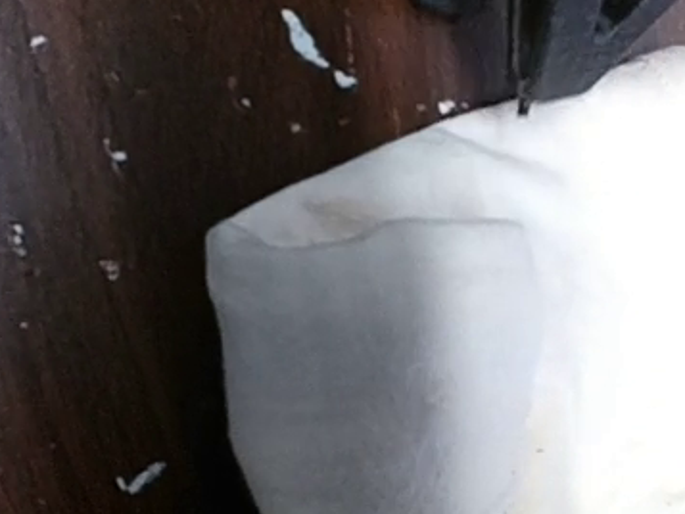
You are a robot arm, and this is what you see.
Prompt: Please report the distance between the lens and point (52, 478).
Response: I'd say 8.7 centimeters.

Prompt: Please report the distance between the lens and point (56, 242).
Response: I'd say 8.7 centimeters.

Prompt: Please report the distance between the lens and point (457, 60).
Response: I'd say 11.7 centimeters.

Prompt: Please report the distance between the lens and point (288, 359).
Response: I'd say 7.4 centimeters.

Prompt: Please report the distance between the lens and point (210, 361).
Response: I'd say 9.7 centimeters.

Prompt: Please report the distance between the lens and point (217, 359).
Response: I'd say 9.8 centimeters.

